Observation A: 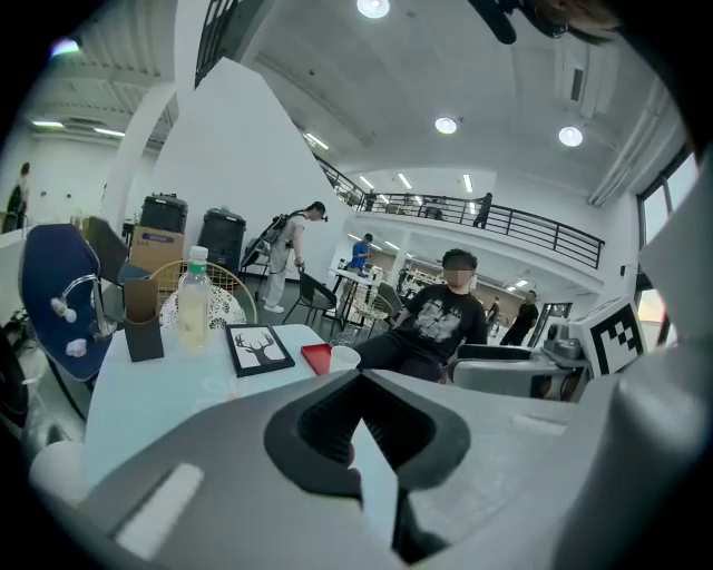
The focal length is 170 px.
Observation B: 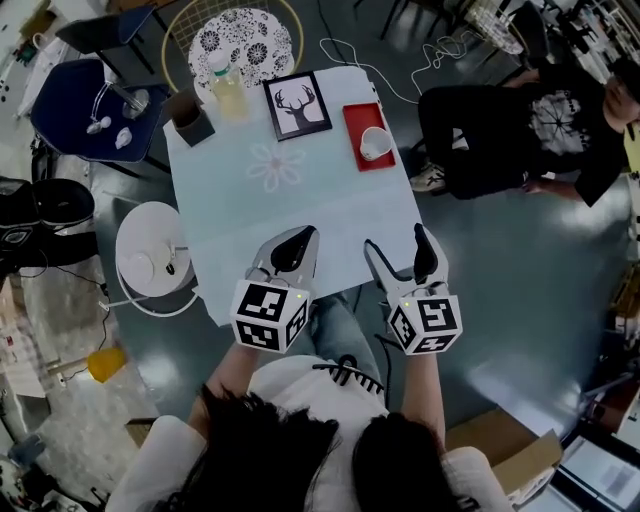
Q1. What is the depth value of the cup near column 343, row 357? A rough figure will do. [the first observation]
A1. 0.4 m

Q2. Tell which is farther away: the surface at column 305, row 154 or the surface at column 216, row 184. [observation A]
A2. The surface at column 305, row 154

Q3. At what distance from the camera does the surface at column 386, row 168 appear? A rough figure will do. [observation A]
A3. 4.6 m

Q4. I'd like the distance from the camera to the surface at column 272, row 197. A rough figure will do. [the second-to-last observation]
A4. 2.5 m

